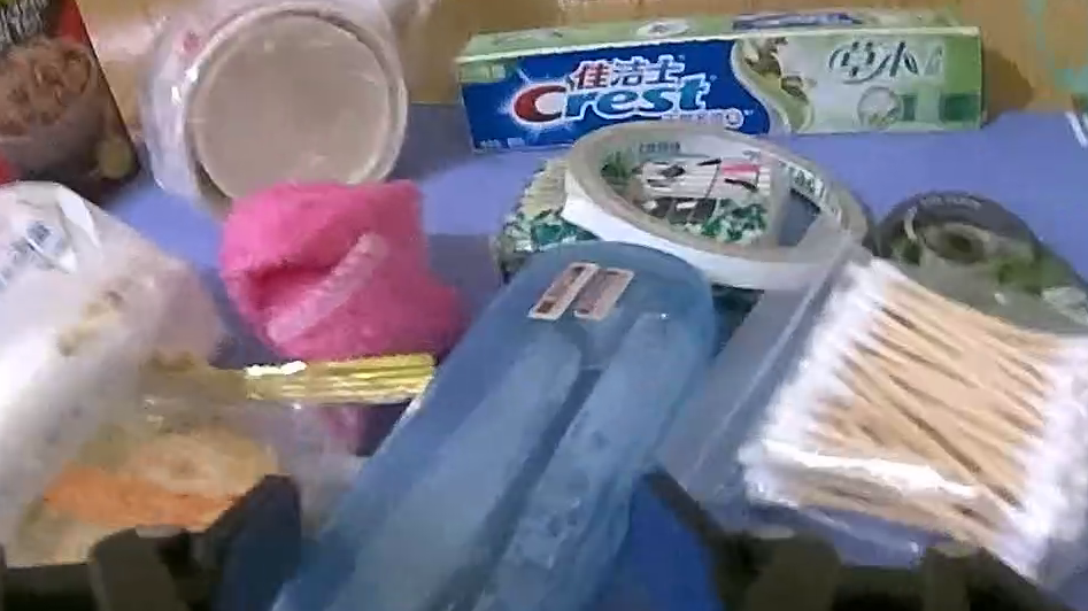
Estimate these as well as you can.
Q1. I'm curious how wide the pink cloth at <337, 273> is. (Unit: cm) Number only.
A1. 5.2

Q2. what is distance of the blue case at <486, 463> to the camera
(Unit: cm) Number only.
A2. 16.1

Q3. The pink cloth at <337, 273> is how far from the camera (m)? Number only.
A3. 0.195

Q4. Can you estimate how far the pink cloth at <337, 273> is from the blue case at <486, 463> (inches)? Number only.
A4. 2.4

